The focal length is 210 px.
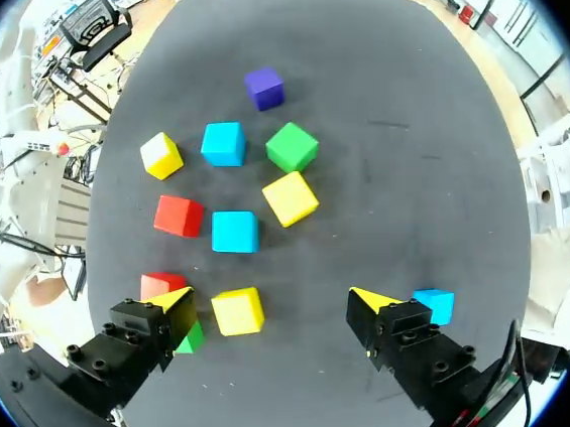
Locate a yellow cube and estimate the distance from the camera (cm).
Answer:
[237, 309], 13.9 cm

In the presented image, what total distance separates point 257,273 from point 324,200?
84 mm

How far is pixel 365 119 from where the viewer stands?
0.641 ft

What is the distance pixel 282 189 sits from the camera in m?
0.15

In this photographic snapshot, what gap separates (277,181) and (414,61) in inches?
11.18

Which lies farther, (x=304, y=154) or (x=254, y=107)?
(x=254, y=107)

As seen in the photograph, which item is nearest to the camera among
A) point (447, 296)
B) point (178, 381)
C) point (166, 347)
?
point (166, 347)

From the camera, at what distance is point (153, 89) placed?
217mm

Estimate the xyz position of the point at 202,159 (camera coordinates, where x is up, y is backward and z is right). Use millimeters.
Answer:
(53, -194, -81)

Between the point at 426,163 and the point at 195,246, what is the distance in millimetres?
243

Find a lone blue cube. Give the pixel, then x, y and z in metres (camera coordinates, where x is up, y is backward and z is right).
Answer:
(433, 303), at (-0.075, -0.136, 0.126)

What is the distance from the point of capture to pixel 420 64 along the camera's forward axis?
0.680 ft

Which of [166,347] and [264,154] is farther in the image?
[264,154]

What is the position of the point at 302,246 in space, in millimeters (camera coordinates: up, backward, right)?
(-27, -176, 14)

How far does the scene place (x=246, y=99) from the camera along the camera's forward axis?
204mm

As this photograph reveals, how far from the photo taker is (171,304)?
80 millimetres

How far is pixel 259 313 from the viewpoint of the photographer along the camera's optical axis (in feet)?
0.51

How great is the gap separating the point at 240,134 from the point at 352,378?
0.25 m

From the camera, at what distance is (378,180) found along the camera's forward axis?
7.22 inches
